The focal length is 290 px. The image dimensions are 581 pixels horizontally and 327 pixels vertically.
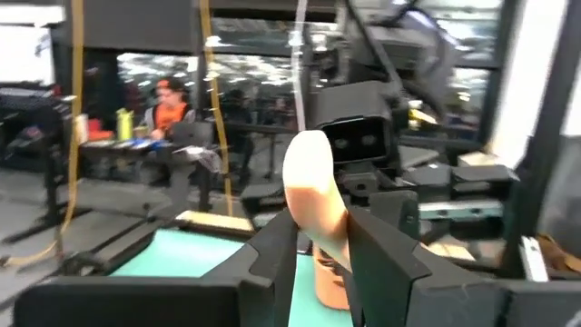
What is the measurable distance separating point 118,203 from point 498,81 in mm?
4183

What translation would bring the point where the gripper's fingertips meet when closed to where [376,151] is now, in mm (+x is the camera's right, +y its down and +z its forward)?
(46, -29, 89)

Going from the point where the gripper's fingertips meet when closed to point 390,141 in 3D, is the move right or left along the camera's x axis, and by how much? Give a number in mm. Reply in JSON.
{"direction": "right", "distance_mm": 54}

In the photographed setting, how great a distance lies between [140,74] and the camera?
11.245ft

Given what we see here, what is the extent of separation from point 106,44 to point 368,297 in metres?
4.07

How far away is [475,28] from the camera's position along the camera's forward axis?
3.09 m

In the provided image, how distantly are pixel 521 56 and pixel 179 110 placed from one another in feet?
11.29

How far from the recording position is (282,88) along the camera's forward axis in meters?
3.52

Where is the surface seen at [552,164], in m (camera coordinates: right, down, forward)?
(0.441, -0.003, 0.495)

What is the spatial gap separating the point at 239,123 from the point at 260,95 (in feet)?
1.41

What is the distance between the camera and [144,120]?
279.8 cm

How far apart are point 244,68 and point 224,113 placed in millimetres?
587

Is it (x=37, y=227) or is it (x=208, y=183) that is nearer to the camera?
(x=208, y=183)

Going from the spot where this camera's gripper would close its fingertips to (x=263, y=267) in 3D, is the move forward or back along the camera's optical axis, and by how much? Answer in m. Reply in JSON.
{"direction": "back", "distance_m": 0.047}

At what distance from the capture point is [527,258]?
516 mm

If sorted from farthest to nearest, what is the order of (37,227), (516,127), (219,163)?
(516,127) > (37,227) > (219,163)

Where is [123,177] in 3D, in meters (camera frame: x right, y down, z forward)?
(-2.132, 0.139, 3.660)

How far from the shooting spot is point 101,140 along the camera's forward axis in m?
2.13

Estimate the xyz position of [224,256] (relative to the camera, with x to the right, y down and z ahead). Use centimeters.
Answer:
(-13.7, 18.1, 58.8)

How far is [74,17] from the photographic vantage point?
3.16 metres

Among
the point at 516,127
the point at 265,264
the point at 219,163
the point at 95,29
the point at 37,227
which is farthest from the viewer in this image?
the point at 95,29

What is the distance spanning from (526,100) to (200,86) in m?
3.24

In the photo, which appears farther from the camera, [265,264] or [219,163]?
[219,163]

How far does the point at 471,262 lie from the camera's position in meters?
0.61

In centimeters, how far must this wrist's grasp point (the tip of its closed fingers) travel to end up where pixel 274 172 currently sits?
359.8

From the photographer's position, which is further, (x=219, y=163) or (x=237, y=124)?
(x=237, y=124)

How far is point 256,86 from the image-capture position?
350.3 centimetres
